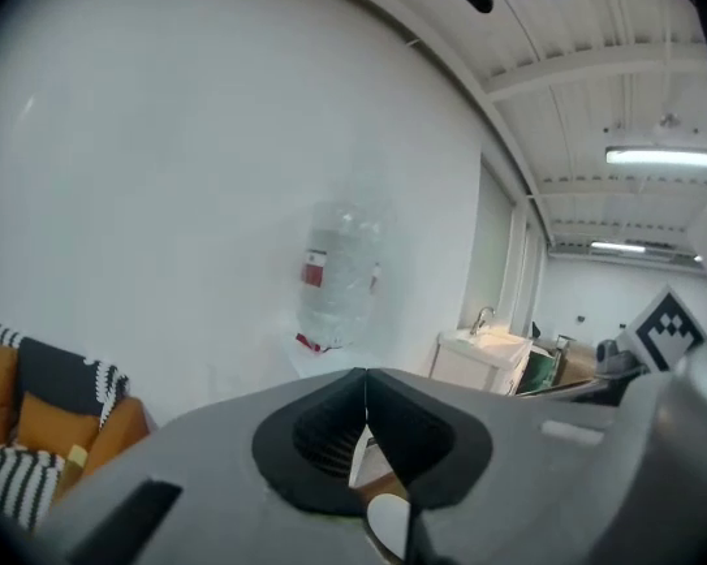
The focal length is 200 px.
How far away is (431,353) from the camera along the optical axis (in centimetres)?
124.6

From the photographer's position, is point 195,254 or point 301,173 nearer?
point 195,254

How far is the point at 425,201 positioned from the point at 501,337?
5.028 ft

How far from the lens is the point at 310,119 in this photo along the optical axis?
637 mm

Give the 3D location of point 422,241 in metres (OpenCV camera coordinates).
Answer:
(0.386, -0.230, 1.046)

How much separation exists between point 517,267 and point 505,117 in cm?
197.1

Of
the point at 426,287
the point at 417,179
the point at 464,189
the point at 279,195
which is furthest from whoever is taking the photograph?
the point at 464,189

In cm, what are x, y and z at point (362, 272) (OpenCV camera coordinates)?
(2.6, -2.8, 56.3)

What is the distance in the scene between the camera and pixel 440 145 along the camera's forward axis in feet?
3.400

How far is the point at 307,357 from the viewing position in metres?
0.565

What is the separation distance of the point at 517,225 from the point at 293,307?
127.23 inches

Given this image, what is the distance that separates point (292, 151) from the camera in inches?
24.97

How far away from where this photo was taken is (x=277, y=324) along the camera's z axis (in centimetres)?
71.4

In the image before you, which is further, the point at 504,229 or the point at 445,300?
the point at 504,229

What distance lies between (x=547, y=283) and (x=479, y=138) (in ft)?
14.686

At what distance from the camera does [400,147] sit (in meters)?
0.875

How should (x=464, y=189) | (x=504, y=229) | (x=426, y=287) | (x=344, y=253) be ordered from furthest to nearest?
(x=504, y=229) > (x=464, y=189) > (x=426, y=287) > (x=344, y=253)

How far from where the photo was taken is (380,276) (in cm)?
91.9

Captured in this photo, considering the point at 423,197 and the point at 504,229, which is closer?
the point at 423,197

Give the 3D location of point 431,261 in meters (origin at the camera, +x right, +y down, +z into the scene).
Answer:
(0.464, -0.127, 1.109)

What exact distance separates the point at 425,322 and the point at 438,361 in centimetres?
34.3

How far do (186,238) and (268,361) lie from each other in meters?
0.522

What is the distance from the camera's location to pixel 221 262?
1.927ft
